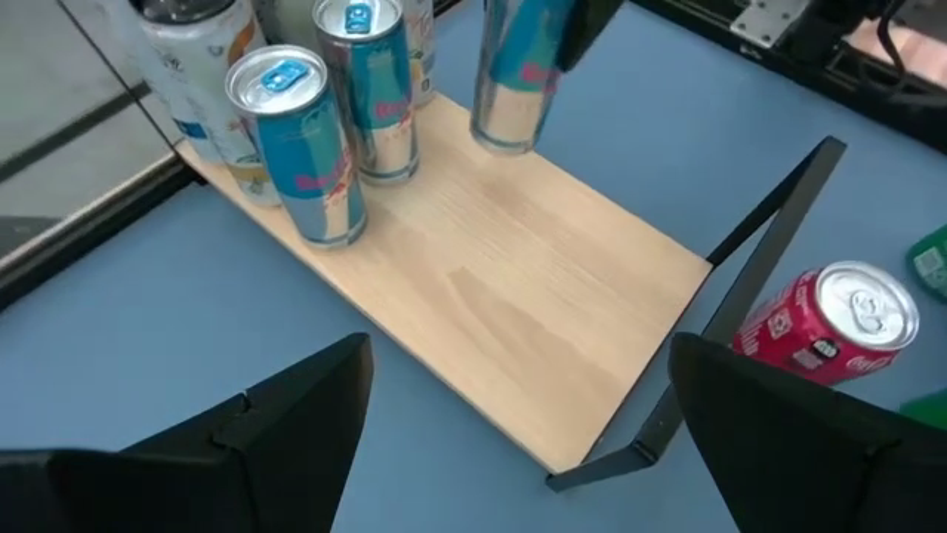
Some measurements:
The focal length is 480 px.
In the pointing direction, the distance still to close between the jaws and the slim blue can seen at <281, 95> is 16.8 centimetres.
In the pointing direction, the distance still to close between the jaws and the blue-tab can seen at <360, 24> is 21.5 centimetres.
In the pointing direction, the distance still to close between the jaws and the red canned beverage is 13.9 centimetres.
Measured against the claw, the slim blue can seen at <281, 95> lies left.
